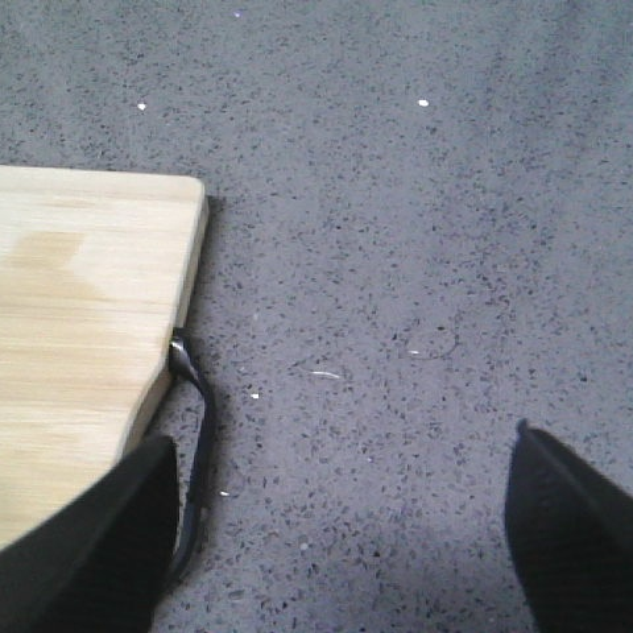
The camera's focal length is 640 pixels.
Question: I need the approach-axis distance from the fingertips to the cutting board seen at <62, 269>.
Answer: 152 mm

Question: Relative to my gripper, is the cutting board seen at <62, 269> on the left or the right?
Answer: left

